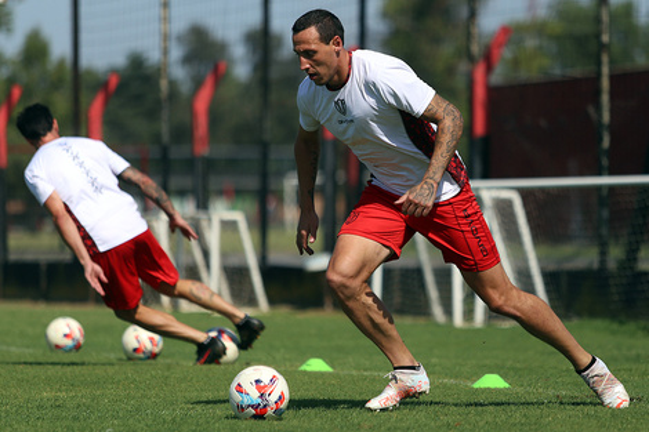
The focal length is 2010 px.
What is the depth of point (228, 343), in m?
16.734
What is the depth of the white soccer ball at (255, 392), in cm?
1072.7
